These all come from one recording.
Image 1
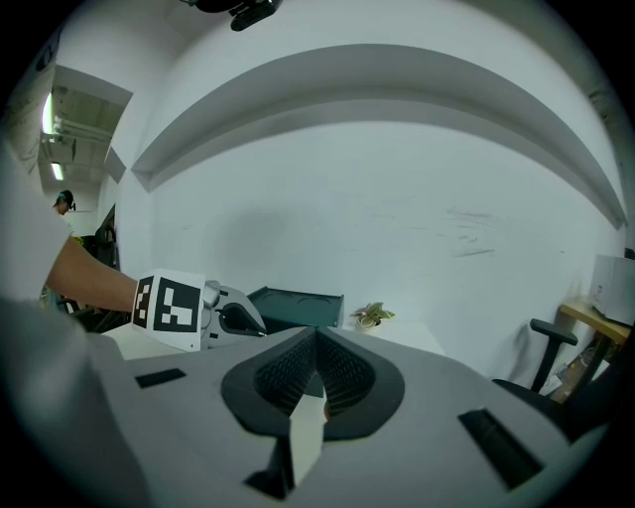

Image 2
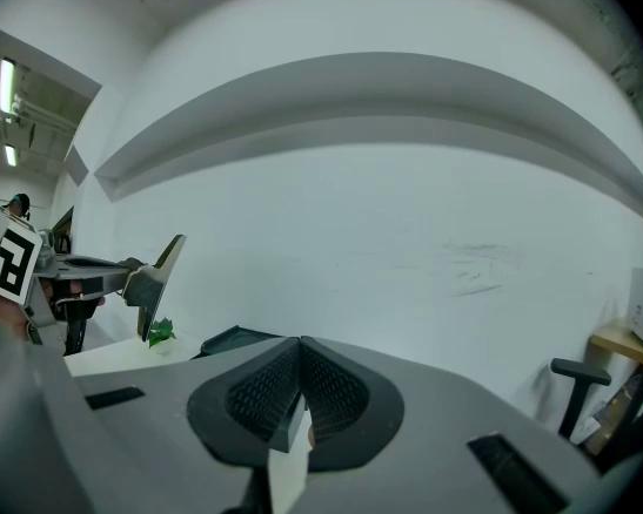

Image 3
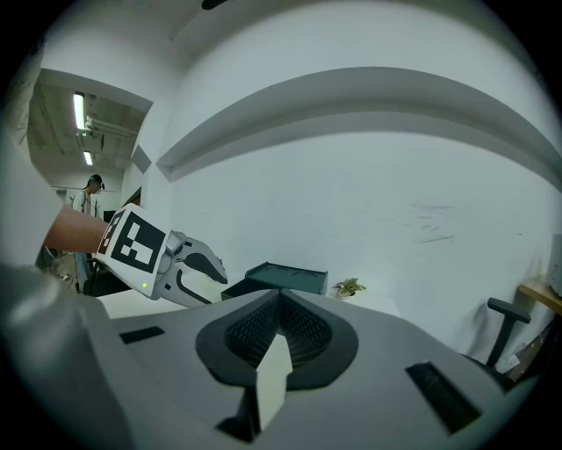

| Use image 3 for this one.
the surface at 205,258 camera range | 20.7cm. |
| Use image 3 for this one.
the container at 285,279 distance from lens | 39.4cm. |
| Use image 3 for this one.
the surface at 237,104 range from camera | 41.6cm. |
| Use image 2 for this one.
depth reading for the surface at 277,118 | 44.2cm. |
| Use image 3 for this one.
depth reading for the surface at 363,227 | 38.3cm. |
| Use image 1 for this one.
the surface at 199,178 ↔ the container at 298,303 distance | 64.3cm. |
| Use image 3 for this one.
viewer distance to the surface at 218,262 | 22.4cm. |
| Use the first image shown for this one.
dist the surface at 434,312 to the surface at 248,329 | 46.5cm. |
